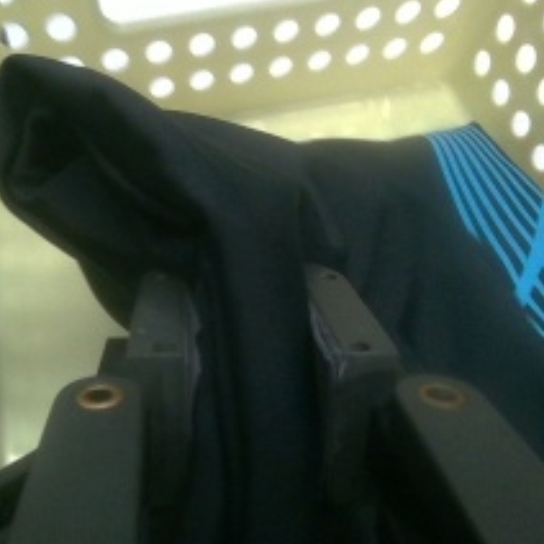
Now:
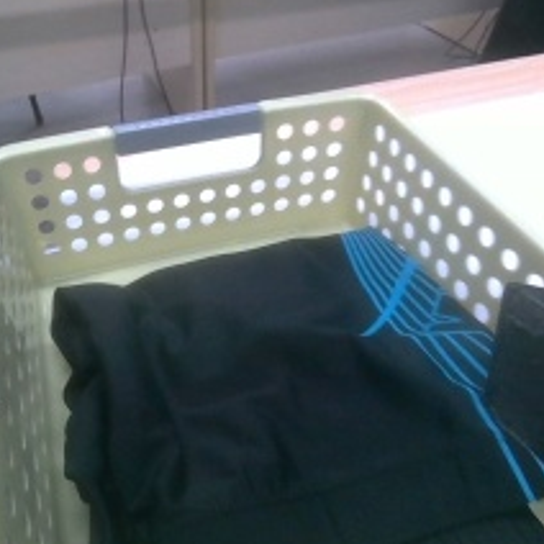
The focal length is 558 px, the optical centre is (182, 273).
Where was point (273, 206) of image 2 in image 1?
[344, 57]
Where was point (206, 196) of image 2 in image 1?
[242, 38]
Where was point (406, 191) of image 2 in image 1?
out of view
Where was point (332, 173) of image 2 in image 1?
[449, 5]
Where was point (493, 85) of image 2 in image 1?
out of view
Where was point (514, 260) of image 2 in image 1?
out of view
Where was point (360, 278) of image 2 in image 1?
[478, 202]
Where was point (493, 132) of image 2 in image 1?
out of view
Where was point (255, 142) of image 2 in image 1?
out of view
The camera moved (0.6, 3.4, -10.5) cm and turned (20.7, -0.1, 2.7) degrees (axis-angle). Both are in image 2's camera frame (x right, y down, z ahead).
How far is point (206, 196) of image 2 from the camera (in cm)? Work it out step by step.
Match in image 1: (242, 38)
Lens distortion: small
Without the rotation = (242, 38) rotated by (-20.7, 0.1, -2.7) degrees = (233, 250)
Parallax in y = 250 - 196 = 54 px
Pixels from centre = 250 - 273 = -23 px
Depth = (focal length · move down - pixels from centre · move ahead) / parallax = (558 · 3.4 - (-23) · (-10.5)) / 54 = (1897.2 - 241.5) / 54 = 1655.7 / 54 = 30.7 cm
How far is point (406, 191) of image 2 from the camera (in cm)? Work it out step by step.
Match in image 1: out of view, so can't triangulate
Depth by eye ≈ 27.8 cm
